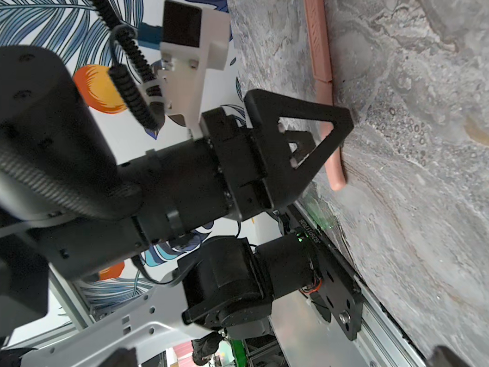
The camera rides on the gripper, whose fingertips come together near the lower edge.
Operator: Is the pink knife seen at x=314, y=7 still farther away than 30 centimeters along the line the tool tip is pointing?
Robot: nope
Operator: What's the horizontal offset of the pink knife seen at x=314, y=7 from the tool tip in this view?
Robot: 2.0 centimeters right, roughly.
